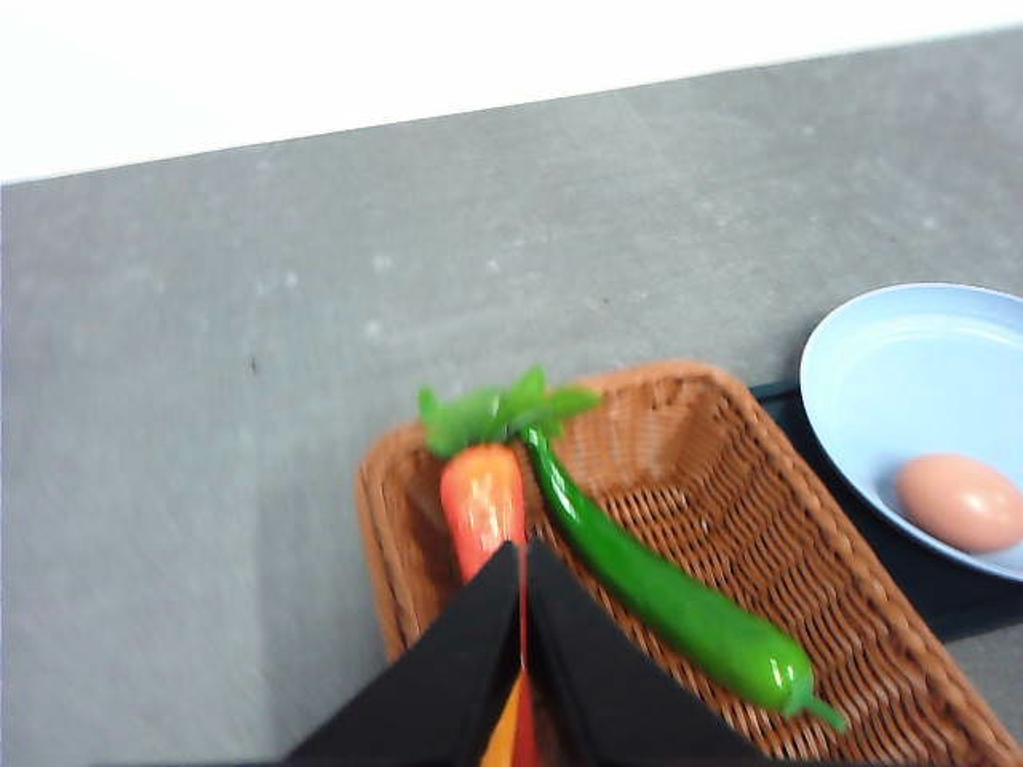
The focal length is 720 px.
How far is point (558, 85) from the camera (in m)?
0.711
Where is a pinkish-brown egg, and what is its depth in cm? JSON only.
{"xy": [959, 500], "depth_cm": 35.0}
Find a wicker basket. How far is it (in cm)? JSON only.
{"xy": [688, 464], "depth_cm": 38.6}
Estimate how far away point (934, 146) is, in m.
0.648
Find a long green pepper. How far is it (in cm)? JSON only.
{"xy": [672, 600], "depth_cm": 31.6}
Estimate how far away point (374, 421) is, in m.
0.438
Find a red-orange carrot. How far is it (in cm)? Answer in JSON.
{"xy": [483, 504], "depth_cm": 31.6}
